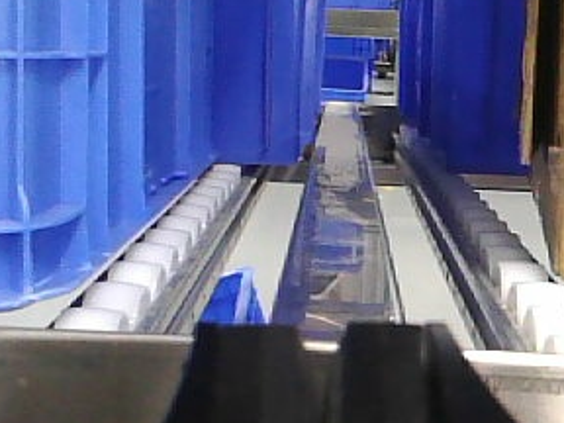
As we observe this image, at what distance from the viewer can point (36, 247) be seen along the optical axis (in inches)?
12.87

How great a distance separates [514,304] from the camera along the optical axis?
1.357 feet

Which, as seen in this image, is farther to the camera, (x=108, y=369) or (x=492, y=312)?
(x=492, y=312)

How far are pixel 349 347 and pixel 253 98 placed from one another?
2.100ft

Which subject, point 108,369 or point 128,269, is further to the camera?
point 128,269

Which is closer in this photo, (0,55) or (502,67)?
(0,55)

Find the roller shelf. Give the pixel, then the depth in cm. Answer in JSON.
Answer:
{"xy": [517, 282], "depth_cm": 42.2}

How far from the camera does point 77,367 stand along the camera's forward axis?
0.802 feet

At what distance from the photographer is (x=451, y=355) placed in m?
0.105

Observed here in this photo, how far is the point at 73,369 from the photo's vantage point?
0.802ft

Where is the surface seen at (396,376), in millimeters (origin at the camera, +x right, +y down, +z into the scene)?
(12, 17, 100)

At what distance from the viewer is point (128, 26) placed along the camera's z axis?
0.422 metres

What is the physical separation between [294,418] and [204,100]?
0.601 metres

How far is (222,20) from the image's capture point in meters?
0.718

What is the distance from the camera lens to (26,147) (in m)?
0.321

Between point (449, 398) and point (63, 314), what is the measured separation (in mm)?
275

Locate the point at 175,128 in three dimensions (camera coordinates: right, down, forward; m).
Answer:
(-0.061, -0.048, 0.556)

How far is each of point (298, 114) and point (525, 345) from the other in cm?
39.8
